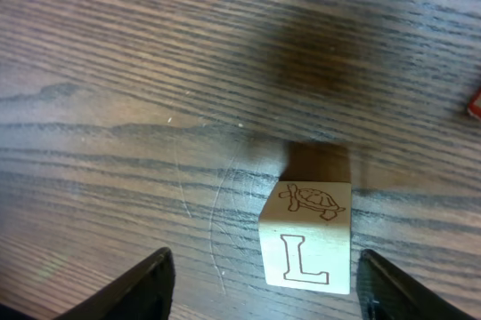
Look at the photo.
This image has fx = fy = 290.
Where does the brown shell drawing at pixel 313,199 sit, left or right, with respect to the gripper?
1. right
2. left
1
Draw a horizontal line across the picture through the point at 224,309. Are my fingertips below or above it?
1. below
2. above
2
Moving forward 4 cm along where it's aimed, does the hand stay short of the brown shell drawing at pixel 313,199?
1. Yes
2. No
2
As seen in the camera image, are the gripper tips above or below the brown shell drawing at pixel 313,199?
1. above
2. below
2
